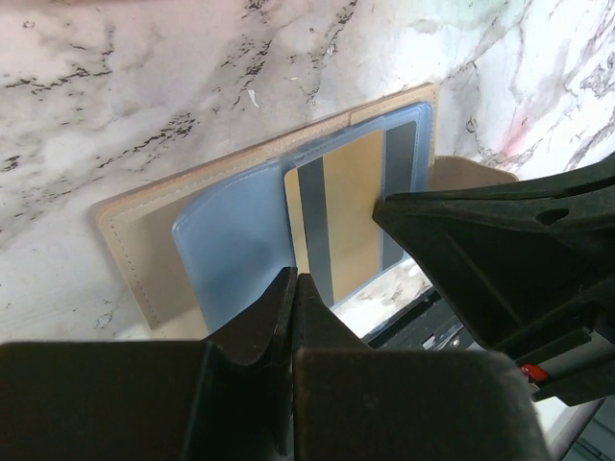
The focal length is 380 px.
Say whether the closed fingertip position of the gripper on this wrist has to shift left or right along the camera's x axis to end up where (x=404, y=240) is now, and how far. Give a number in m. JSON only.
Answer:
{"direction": "right", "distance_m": 0.051}

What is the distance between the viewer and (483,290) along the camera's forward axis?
0.154 metres

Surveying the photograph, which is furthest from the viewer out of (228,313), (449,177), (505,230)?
(449,177)

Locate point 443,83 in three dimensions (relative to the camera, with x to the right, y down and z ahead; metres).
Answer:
(0.067, -0.076, 0.187)

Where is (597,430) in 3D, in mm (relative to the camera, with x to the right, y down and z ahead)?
(1624, 1106, 2110)

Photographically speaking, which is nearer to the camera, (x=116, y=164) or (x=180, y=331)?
(x=116, y=164)

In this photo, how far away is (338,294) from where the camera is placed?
201 millimetres

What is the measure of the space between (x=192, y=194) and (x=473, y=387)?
109mm

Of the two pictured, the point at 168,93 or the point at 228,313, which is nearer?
the point at 168,93

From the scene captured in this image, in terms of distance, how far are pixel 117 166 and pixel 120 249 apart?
0.026 meters

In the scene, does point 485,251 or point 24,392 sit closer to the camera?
point 24,392

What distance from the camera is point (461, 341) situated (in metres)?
0.386

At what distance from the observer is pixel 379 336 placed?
0.292 metres

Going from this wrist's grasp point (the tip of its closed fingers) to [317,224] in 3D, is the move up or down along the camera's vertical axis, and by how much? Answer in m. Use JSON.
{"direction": "up", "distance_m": 0.024}

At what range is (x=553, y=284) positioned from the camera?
5.23 inches

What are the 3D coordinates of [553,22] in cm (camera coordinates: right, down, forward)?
(14.8, -12.9, 22.6)

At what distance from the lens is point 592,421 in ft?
7.090

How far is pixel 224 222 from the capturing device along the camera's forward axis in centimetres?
13.5

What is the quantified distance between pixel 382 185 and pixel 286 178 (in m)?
0.058

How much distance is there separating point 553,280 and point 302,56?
0.119m

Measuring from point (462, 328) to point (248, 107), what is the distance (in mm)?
325

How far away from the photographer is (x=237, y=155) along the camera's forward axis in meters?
0.131

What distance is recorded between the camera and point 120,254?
11.8 cm

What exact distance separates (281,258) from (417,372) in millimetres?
131

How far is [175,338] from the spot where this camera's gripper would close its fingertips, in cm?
5.3

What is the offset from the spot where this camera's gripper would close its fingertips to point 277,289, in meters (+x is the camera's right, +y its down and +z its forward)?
(-0.004, -0.001, -0.028)

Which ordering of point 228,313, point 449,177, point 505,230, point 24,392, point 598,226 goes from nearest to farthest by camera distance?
point 24,392, point 598,226, point 505,230, point 228,313, point 449,177
